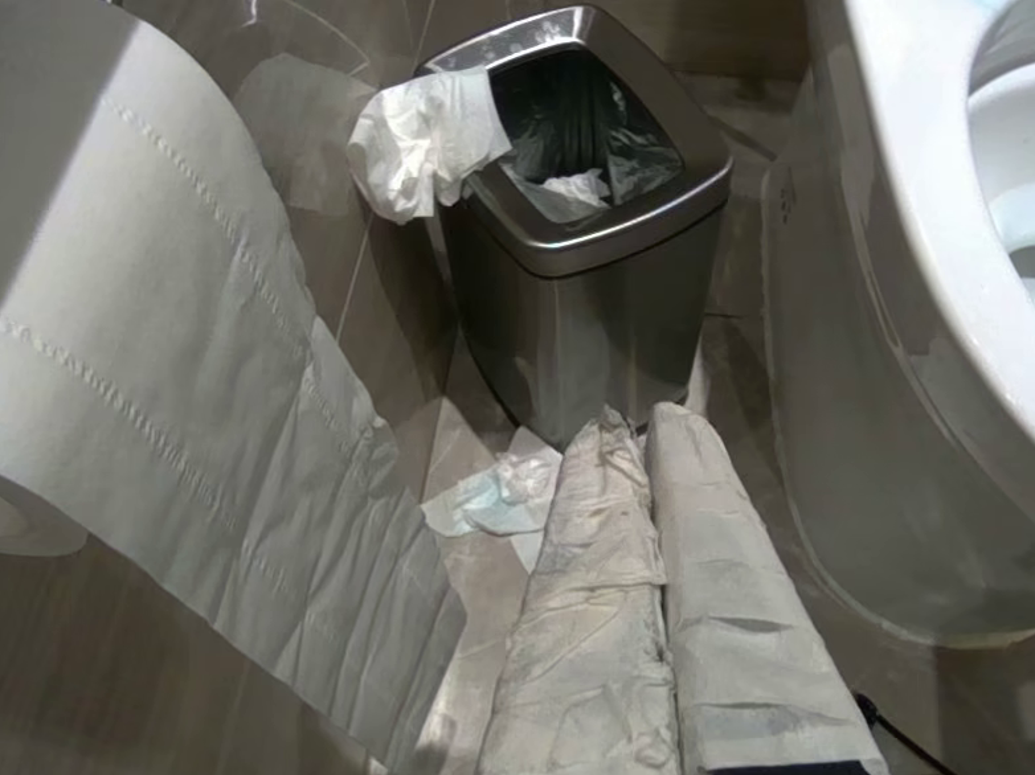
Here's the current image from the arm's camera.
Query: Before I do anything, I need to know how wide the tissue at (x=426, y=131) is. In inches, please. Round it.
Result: Approx. 4 in.
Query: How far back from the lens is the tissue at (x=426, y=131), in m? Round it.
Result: Approx. 0.58 m.
